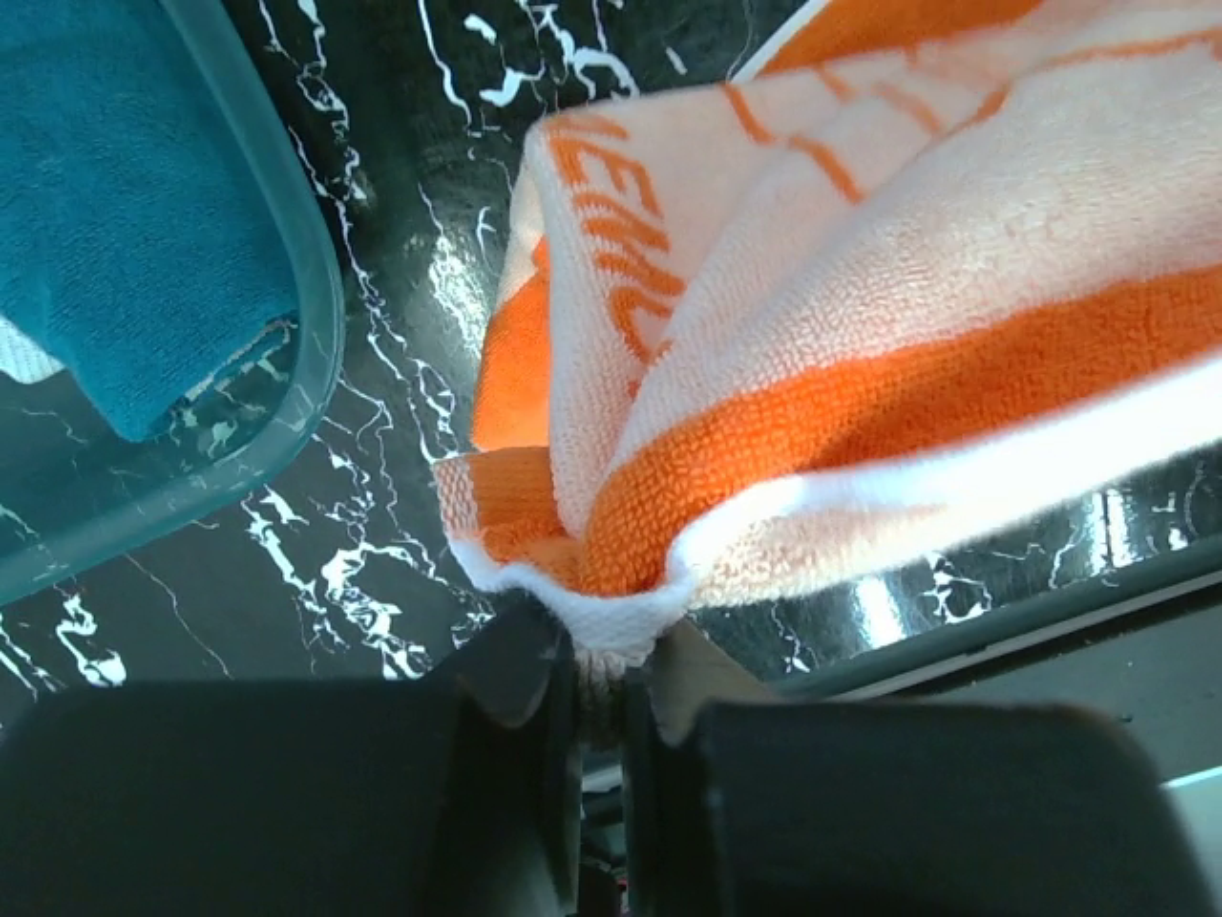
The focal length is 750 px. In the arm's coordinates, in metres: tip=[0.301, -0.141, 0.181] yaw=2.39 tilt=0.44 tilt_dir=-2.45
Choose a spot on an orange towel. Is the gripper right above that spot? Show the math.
Orange towel: pixel (860, 287)
Where the gripper would land: (585, 336)
Error right in the picture ≈ 0.042 m
Error up in the picture ≈ 0.056 m
Picture right, in the arm's axes = (cos(yaw), sin(yaw)) = (cos(2.39), sin(2.39)) = (-0.731, 0.683)
Picture up, in the arm's axes = (-sin(yaw), cos(yaw)) = (-0.683, -0.731)
Move = error right · picture right + error up · picture up = 0.042 · (-0.731, 0.683) + 0.056 · (-0.683, -0.731) = (-0.069, -0.012) m
Target = tip + move = (0.301, -0.141) + (-0.069, -0.012) = (0.232, -0.153) m
Distance to move = √((-0.069)² + (-0.012)²) = 0.070 m
Lined up (within 0.02 m)? 0.070 ≥ 0.02, so no
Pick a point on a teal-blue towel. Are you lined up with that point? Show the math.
Teal-blue towel: pixel (134, 211)
Where the gripper would land: (585, 336)
Error right in the picture ≈ -0.129 m
Error up in the picture ≈ 0.057 m
Picture right, in the arm's axes = (cos(yaw), sin(yaw)) = (cos(2.39), sin(2.39)) = (-0.731, 0.683)
Picture up, in the arm's axes = (-sin(yaw), cos(yaw)) = (-0.683, -0.731)
Move = error right · picture right + error up · picture up = -0.129 · (-0.731, 0.683) + 0.057 · (-0.683, -0.731) = (0.055, -0.130) m
Target = tip + move = (0.301, -0.141) + (0.055, -0.130) = (0.356, -0.271) m
Distance to move = √(0.055² + (-0.130)²) = 0.141 m
Lined up (within 0.02 m)? 0.141 ≥ 0.02, so no
